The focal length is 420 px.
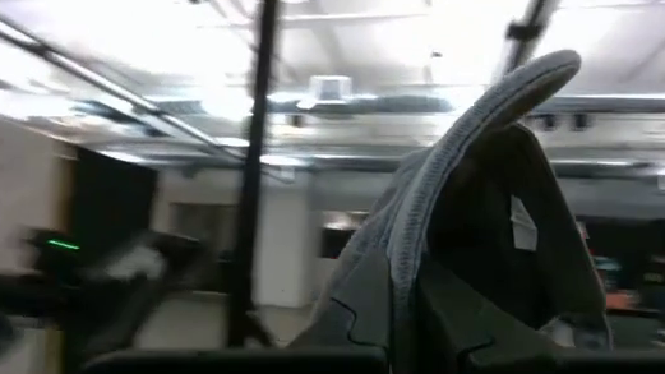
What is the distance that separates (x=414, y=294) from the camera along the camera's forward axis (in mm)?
82

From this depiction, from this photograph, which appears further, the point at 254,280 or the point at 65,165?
the point at 65,165

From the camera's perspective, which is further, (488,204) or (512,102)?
(488,204)

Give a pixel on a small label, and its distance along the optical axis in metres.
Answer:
(523,232), 0.145 metres

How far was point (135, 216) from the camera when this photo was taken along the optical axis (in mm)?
3080

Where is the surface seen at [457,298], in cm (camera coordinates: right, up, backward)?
(2.3, -2.0, -7.3)

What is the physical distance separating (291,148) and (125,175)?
2.54 meters

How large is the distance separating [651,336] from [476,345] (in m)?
2.54

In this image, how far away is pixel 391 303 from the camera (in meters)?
0.07

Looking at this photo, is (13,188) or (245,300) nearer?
(245,300)

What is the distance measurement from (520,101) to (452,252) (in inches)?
2.32

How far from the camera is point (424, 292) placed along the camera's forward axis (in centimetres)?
7.7

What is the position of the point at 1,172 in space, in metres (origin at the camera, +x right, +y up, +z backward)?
(-1.636, 0.068, -2.101)

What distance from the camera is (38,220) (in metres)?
2.30

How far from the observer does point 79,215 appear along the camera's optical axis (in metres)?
2.55

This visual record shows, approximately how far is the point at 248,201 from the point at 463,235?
615 mm

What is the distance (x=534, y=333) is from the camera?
61 millimetres

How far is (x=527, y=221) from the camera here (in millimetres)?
146
